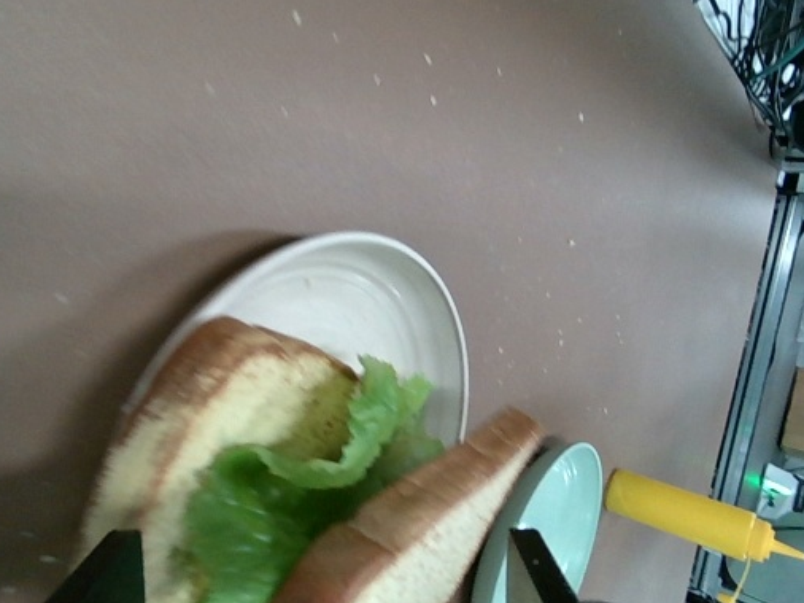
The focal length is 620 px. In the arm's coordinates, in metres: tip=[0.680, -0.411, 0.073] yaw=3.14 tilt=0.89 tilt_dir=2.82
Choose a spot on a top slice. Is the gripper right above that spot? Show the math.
Top slice: pixel (399, 551)
Going straight down, the gripper lands at: (252, 497)
Error right in the picture ≈ 0.023 m
Error up in the picture ≈ -0.014 m
Picture right, in the arm's axes = (cos(yaw), sin(yaw)) = (cos(3.14), sin(3.14)) = (-1.000, 0.002)
Picture up, in the arm's axes = (-sin(yaw), cos(yaw)) = (-0.002, -1.000)
Move = error right × picture right + error up × picture up = 0.023 × (-1.000, 0.002) + (-0.014) × (-0.002, -1.000) = (-0.023, 0.014) m
Goal = tip + move = (0.680, -0.411) + (-0.023, 0.014) = (0.657, -0.397) m
Distance to move = √((-0.023)² + 0.014²) = 0.027 m
Lined up (within 0.02 m)? 0.027 ≥ 0.02, so no
